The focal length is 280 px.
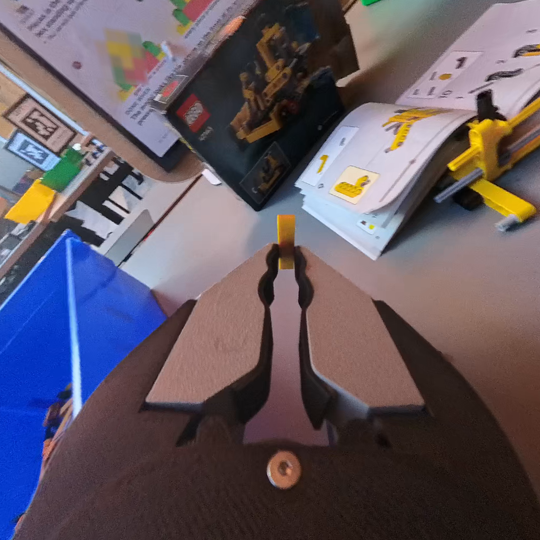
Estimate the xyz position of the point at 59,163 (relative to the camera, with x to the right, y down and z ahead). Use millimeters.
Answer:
(-1186, -601, 1700)

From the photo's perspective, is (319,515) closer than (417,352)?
Yes

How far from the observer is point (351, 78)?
1.055 feet

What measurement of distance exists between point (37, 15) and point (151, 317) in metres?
0.29

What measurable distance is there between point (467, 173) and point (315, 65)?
18.3cm

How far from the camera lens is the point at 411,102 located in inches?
8.95

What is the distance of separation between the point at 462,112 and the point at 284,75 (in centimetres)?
15.3

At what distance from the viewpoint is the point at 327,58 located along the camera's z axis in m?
0.29

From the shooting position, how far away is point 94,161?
1597 millimetres

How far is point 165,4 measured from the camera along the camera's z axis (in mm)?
282

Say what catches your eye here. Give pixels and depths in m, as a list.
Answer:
- desk [461, 300]: 0.137 m
- booklet [388, 162]: 0.170 m

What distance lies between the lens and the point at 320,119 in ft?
0.94

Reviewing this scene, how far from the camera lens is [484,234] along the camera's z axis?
0.477ft

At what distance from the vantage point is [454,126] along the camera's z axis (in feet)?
0.49

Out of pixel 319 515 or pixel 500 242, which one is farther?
pixel 500 242

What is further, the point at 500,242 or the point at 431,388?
the point at 500,242

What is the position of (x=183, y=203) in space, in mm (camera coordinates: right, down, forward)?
(-131, -102, 445)

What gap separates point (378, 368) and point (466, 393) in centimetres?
2.0
